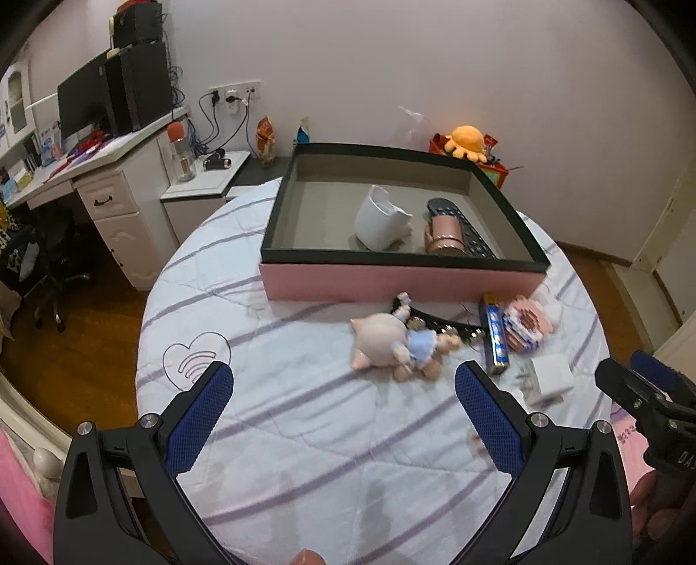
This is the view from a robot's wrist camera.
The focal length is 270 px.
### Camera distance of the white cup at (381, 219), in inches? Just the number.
10.0

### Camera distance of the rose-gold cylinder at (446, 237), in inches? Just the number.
9.5

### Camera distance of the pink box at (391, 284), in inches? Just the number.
9.0

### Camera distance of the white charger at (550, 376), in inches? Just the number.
6.8

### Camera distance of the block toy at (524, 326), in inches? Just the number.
8.3

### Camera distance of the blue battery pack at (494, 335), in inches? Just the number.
8.1

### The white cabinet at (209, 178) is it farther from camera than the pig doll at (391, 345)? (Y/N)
Y

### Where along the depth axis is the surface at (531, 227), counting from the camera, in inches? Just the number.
13.8

